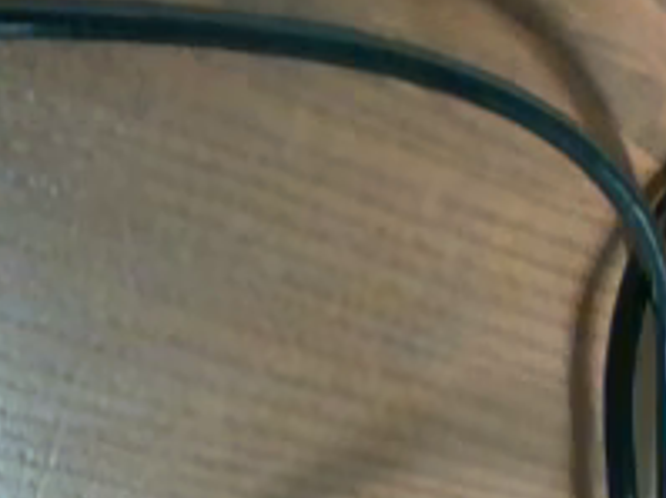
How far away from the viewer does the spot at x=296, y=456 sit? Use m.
0.161 metres
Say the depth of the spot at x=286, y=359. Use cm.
15.5 centimetres
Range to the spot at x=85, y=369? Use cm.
14.2 centimetres
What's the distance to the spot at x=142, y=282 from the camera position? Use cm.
14.1 centimetres
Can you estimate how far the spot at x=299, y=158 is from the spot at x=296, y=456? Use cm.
4.5 centimetres
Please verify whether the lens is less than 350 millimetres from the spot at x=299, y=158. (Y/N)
Y
